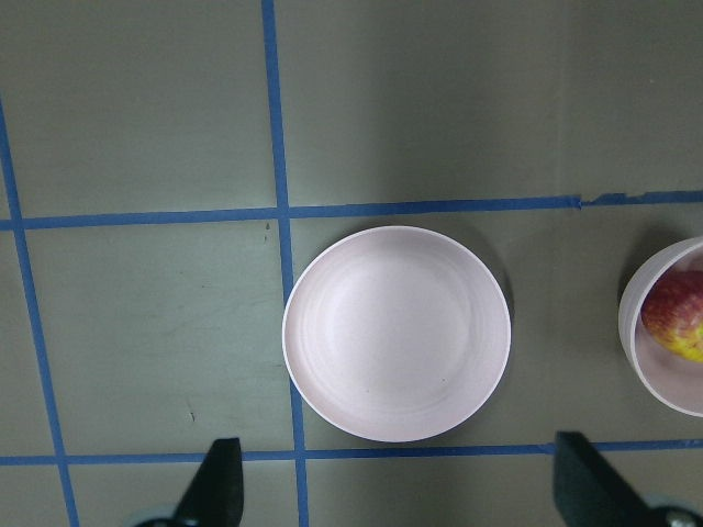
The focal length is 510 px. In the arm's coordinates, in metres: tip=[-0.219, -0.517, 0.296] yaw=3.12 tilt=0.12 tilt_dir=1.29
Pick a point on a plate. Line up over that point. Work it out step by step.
Plate: at (397, 318)
Where the gripper would land: (378, 257)
Error right in the picture ~ 0.017 m
Error up in the picture ~ -0.058 m
Picture right, in the arm's axes = (cos(yaw), sin(yaw)) = (cos(3.12), sin(3.12)) = (-1.000, 0.022)
Picture up, in the arm's axes = (-sin(yaw), cos(yaw)) = (-0.022, -1.000)
Move = error right * picture right + error up * picture up = 0.017 * (-1.000, 0.022) + (-0.058) * (-0.022, -1.000) = (-0.016, 0.058) m
New position = tip + move = (-0.219, -0.517) + (-0.016, 0.058) = (-0.235, -0.459) m
Distance to move = sqrt((-0.016)**2 + 0.058**2) = 0.060 m
Already lined up (within 0.02 m)? 0.060 >= 0.02, so no
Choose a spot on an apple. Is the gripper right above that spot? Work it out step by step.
Apple: at (672, 307)
Where the gripper would land: (378, 257)
Error right in the picture ~ 0.236 m
Error up in the picture ~ -0.033 m
Picture right, in the arm's axes = (cos(yaw), sin(yaw)) = (cos(3.12), sin(3.12)) = (-1.000, 0.022)
Picture up, in the arm's axes = (-sin(yaw), cos(yaw)) = (-0.022, -1.000)
Move = error right * picture right + error up * picture up = 0.236 * (-1.000, 0.022) + (-0.033) * (-0.022, -1.000) = (-0.235, 0.038) m
New position = tip + move = (-0.219, -0.517) + (-0.235, 0.038) = (-0.454, -0.479) m
Distance to move = sqrt((-0.235)**2 + 0.038**2) = 0.238 m
Lined up (within 0.02 m)? 0.238 >= 0.02, so no
